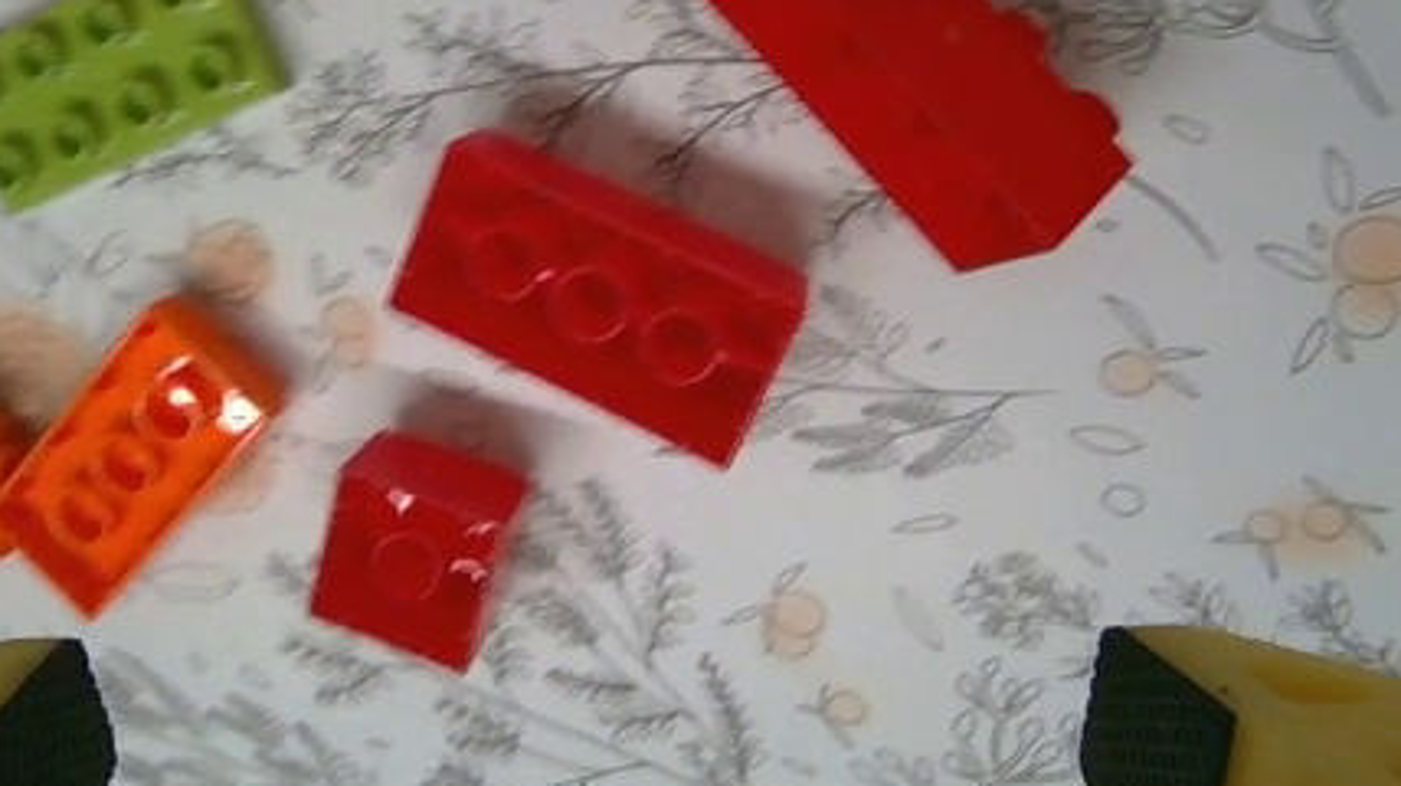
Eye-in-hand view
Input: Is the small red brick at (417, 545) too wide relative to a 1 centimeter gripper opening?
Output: Yep.
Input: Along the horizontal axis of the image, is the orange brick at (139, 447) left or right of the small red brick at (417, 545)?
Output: Left.
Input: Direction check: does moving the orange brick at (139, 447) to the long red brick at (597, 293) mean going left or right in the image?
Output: Right.
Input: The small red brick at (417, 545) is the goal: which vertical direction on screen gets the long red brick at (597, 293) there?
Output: Down.
